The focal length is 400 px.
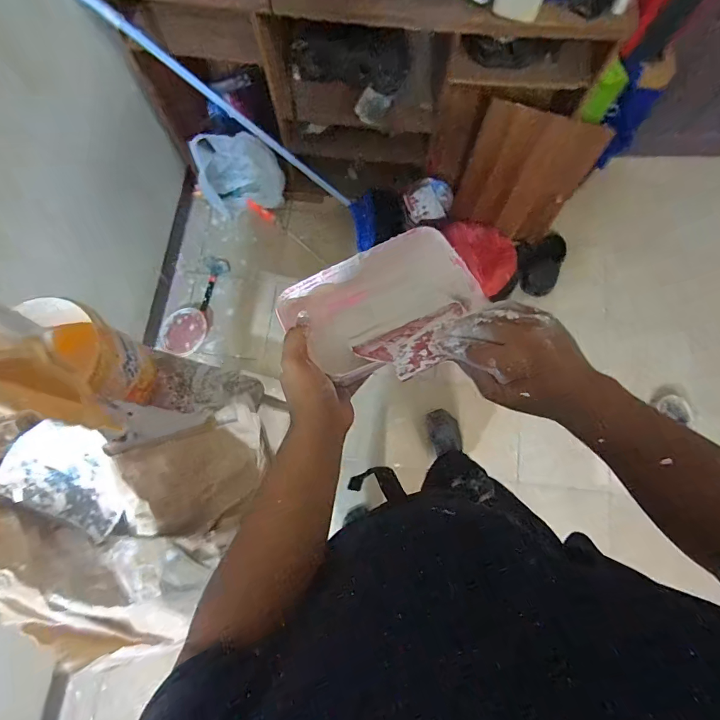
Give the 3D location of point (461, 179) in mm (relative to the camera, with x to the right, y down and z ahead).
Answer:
(338, -605, 1345)

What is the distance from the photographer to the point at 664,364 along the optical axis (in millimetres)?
1431

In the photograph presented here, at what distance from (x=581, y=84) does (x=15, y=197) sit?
1354mm

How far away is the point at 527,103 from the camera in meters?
1.119

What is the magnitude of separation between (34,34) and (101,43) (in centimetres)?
19.4

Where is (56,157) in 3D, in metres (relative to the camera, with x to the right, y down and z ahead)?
(-0.710, -0.475, 0.941)

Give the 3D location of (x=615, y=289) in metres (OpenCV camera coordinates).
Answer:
(0.895, -0.246, 1.411)

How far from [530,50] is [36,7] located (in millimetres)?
1116

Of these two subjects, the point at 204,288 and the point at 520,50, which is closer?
the point at 520,50

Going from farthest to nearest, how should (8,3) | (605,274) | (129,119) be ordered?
(605,274), (129,119), (8,3)

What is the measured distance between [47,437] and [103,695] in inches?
47.10

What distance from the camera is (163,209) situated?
138.3cm

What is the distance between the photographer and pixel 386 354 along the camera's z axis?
383 millimetres

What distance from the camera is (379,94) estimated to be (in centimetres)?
114.1

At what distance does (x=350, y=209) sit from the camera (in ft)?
4.557

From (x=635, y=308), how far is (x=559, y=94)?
0.772 meters

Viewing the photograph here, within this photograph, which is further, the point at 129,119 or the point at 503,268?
the point at 503,268

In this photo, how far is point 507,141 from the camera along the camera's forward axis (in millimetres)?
1227

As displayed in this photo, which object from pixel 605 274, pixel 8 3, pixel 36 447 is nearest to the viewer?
pixel 36 447

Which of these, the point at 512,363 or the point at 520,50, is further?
the point at 520,50

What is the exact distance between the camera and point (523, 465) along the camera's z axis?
129.1 cm

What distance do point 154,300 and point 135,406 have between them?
0.972 meters

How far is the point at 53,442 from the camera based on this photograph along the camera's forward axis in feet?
1.330
